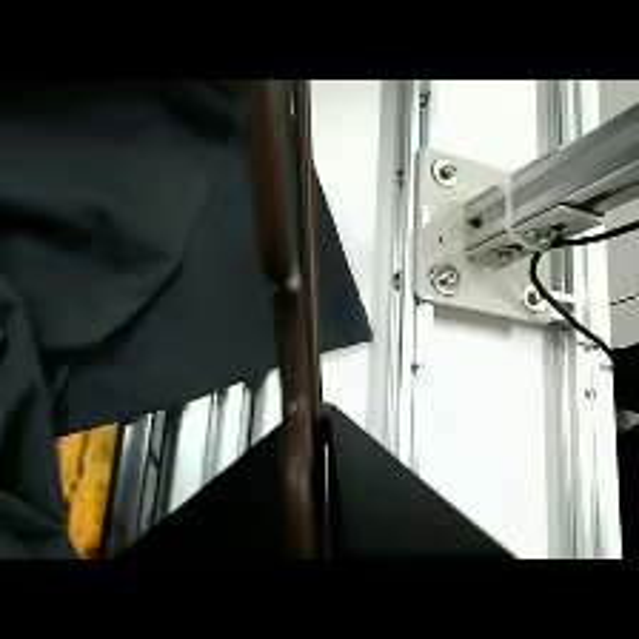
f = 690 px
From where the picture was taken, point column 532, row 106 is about 19 inches away.
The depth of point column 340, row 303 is 15 inches.
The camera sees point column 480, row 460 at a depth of 16 inches.
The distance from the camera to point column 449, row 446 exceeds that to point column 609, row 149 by 3 inches.
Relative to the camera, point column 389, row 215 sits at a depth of 16 inches.
